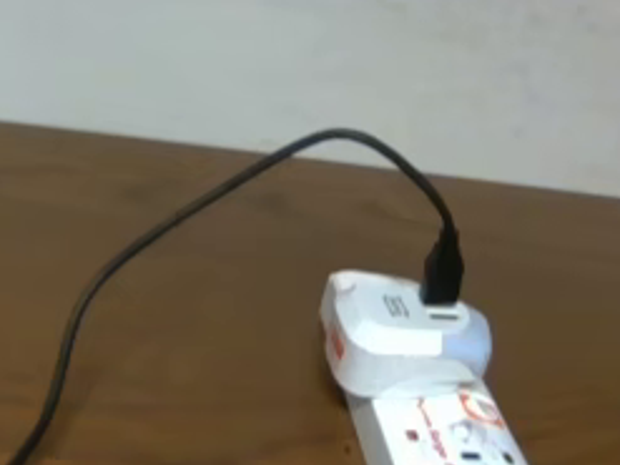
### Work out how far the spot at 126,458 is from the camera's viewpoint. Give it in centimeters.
Roughly 32.0 centimeters.

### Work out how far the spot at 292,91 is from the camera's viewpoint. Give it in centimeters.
Roughly 60.7 centimeters.

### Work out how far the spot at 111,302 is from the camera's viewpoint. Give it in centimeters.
Roughly 41.4 centimeters.

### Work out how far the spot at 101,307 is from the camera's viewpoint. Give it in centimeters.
Roughly 40.8 centimeters.

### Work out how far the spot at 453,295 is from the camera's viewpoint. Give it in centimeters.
Roughly 36.0 centimeters.

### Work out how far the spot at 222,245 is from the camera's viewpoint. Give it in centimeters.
Roughly 48.9 centimeters.

